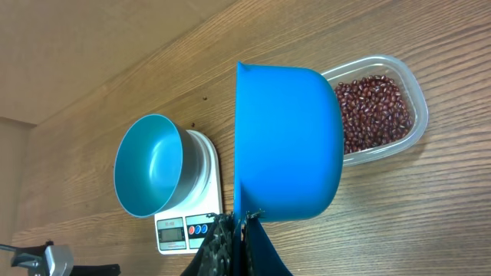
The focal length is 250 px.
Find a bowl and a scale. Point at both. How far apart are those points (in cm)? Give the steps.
Bowl: pixel (379, 64), depth ≈ 28.6 cm
Scale: pixel (182, 222), depth ≈ 43.9 cm
Offset across the image ≈ 35.3 cm
Depth offset = 43.9 - 28.6 = 15.3 cm
Straight-line distance = √(offset across the image² + depth offset²) = √(35.3² + 15.3²) = 38.5 cm
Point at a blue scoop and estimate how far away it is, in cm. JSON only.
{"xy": [288, 123], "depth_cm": 9.3}
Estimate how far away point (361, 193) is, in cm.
32.3
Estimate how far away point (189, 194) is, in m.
0.407
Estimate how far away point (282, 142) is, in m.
0.092
